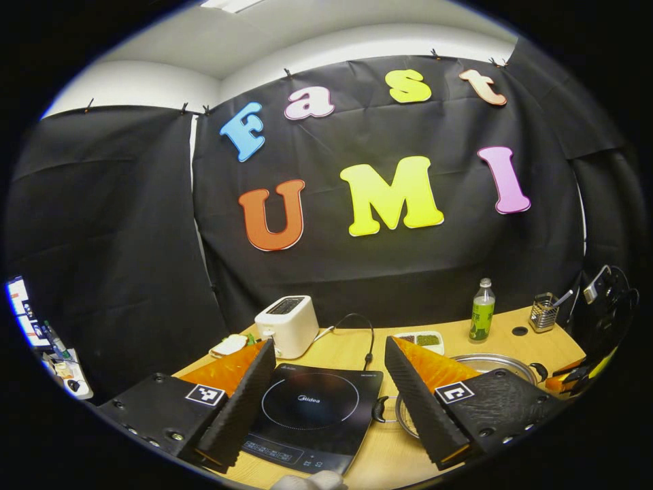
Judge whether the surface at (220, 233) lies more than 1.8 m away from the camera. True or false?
false
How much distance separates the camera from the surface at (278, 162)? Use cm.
79.3 cm
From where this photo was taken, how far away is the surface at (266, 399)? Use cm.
31.3 cm
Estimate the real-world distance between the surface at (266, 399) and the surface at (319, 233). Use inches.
24.0 in
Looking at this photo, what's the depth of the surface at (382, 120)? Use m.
0.681 m
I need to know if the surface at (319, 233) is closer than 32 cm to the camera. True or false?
false
